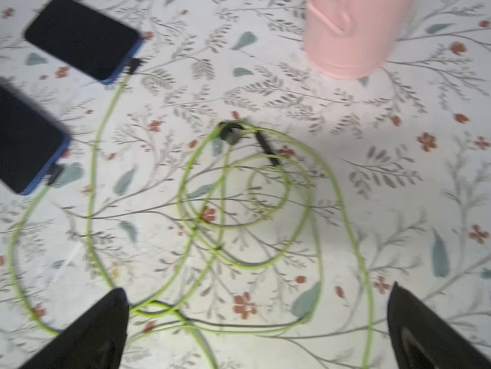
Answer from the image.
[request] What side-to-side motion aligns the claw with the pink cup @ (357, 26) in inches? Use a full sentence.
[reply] In the left-right direction, the pink cup @ (357, 26) is displaced from the claw by 2.8 inches to the right.
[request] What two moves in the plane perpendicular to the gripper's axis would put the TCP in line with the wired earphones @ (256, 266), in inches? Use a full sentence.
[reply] To line the gripper up with the wired earphones @ (256, 266) in its own frame, it should move 0.2 inches to the left and 3.4 inches down.
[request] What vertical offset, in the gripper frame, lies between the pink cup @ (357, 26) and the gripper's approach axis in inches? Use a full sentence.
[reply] In the gripper frame, the vertical correction needed to align with the pink cup @ (357, 26) is 3.1 inches up.
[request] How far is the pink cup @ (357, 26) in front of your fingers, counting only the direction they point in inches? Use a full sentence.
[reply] The approach depth from the fingertips to the pink cup @ (357, 26) is about 6.2 inches.
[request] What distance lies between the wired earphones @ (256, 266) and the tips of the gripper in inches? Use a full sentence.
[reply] From the end effector fingertips to the wired earphones @ (256, 266) it is 5.0 inches.
